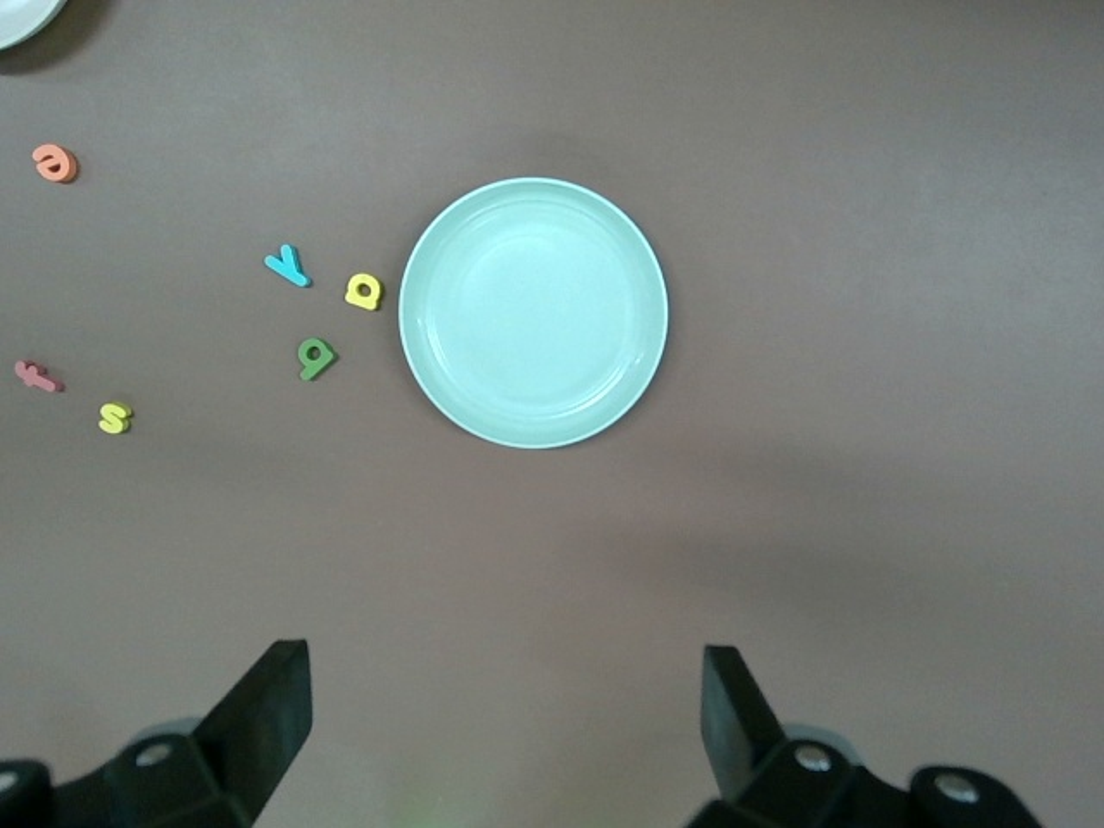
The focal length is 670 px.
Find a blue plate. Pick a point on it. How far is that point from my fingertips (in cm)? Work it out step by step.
Where the fingertips would meet: pixel (512, 659), depth: about 16.4 cm
Blue plate: pixel (535, 294), depth: about 50.9 cm
Forward = object depth - fingertip depth = 50.9 - 16.4 = 34.5 cm
Right of the fingertips: about -0.5 cm
Down from the fingertips: about -15.3 cm
Total distance = sqrt(forward^2 + right^2 + down^2) = sqrt(34.5^2 + (-0.5)^2 + (-15.3)^2) = 37.7 cm
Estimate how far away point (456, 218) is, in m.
0.481
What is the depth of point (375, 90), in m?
0.482
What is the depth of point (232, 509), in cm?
55.7
